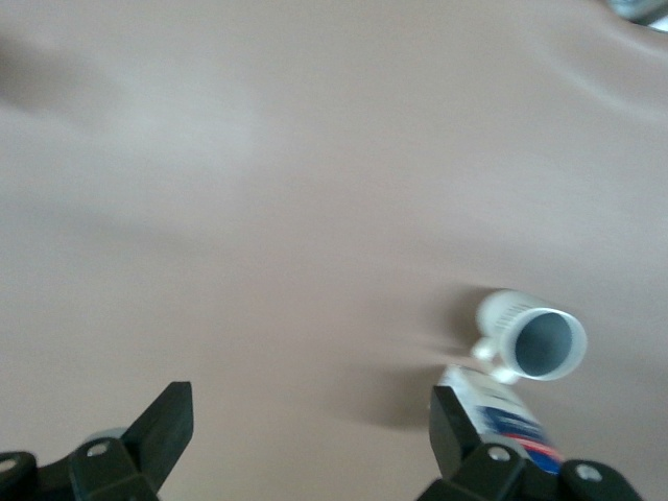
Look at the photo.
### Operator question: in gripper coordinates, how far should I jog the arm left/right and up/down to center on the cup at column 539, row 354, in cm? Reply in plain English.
To line the gripper up with the cup at column 539, row 354 in its own frame, it should move 25.3cm right and 8.5cm down.

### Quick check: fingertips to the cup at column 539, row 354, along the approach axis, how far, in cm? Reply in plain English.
Depth-wise, along the approach, the cup at column 539, row 354 lies in front of the fingers by 31.4cm.

